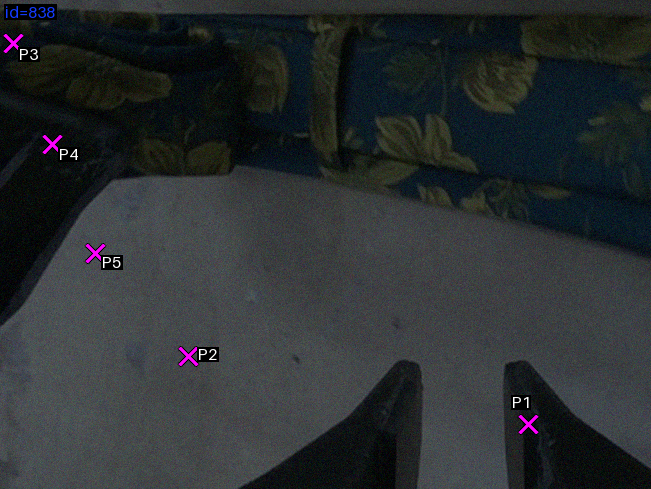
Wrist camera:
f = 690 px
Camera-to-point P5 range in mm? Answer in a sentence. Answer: The camera sees point P5 at a depth of 356mm.
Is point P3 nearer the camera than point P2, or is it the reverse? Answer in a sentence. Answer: Of point P3 and point P2, the camera is closer to point P3.
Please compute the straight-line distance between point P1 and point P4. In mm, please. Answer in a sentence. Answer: Measured point to point, point P1 and point P4 are 157mm apart.
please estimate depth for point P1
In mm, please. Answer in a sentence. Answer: The photo places point P1 at a depth of 101mm.
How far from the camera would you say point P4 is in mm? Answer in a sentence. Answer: Point P4 is at a depth of 207mm.
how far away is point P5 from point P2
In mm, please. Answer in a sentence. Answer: In the real scene, point P2 and point P5 are separated by 80mm, point to point.
